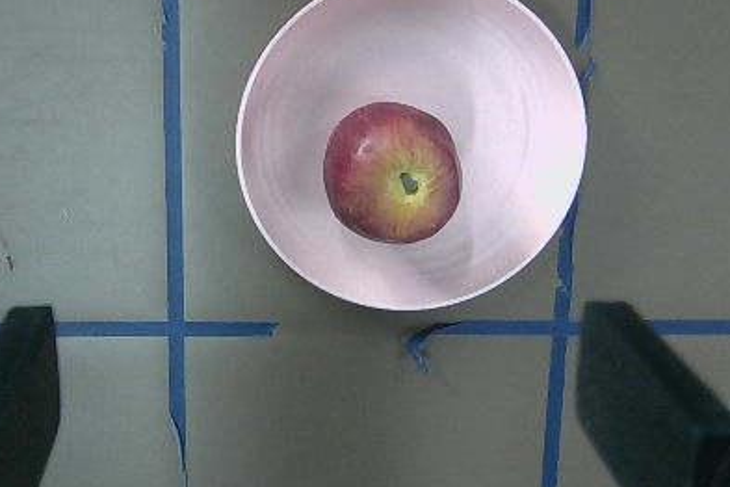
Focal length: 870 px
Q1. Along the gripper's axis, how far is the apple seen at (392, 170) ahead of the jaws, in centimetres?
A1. roughly 27.9 centimetres

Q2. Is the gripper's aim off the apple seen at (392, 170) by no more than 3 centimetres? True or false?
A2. false

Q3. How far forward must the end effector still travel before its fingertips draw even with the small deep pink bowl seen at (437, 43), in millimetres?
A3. roughly 345 millimetres

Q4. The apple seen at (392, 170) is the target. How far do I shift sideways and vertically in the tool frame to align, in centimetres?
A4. right 5.3 centimetres / down 4.6 centimetres

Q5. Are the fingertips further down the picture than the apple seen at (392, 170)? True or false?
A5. true

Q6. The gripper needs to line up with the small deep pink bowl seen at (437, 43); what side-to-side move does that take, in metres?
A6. right 0.085 metres

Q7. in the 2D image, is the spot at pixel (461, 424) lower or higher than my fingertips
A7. lower

